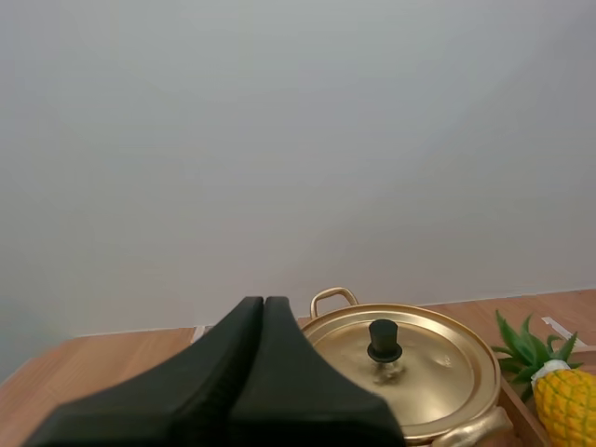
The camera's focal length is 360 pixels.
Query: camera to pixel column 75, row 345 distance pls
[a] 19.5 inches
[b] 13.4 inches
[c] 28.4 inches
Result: [a]
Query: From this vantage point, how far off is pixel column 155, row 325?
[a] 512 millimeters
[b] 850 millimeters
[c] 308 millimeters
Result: [a]
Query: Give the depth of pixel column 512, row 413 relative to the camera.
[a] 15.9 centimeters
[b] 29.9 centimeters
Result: [b]
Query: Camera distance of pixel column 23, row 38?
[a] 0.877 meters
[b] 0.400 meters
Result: [b]
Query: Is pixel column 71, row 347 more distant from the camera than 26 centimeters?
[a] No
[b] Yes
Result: [b]
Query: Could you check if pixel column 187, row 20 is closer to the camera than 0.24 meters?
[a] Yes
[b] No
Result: [b]
